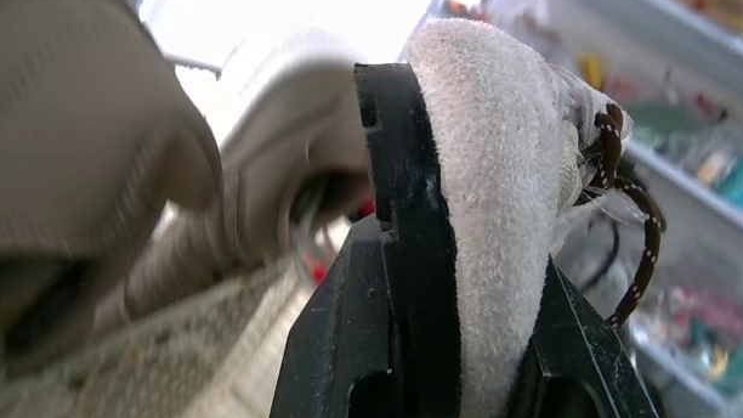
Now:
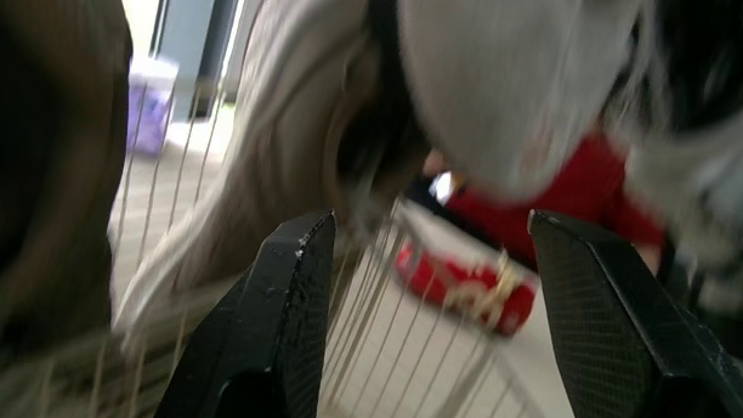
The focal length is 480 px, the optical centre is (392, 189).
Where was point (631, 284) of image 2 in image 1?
on the gripper
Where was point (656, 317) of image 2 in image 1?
on the gripper
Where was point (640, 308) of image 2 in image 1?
on the gripper
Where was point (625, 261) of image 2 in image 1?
on the gripper
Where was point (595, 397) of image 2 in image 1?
on the gripper
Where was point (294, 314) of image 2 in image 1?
on the gripper
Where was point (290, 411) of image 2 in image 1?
on the gripper
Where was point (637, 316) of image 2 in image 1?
on the gripper
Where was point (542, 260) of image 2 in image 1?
on the gripper
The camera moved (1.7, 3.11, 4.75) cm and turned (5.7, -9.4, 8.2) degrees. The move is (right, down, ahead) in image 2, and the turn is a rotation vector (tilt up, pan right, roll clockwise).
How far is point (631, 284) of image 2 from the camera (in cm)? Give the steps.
In image 1: it moves with the camera, so can't triangulate
Depth by eye: about 6.8 cm
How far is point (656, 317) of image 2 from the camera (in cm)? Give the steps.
In image 1: it moves with the camera, so can't triangulate
Depth by eye: about 6.3 cm
